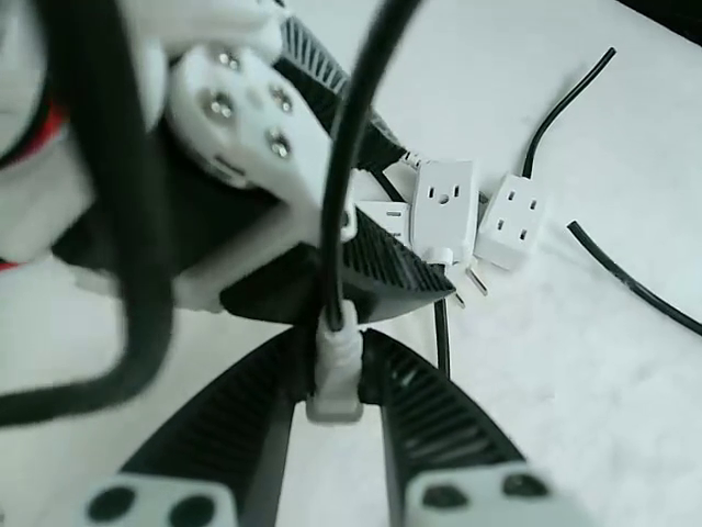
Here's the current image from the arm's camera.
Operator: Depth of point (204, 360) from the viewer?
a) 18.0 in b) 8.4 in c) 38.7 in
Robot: b)
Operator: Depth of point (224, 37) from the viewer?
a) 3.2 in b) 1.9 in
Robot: a)
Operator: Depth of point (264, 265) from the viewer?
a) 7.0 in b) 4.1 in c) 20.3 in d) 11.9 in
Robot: b)
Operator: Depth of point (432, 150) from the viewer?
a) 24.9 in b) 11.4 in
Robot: b)
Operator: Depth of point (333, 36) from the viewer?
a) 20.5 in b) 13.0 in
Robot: b)
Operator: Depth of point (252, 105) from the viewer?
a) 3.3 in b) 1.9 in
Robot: a)
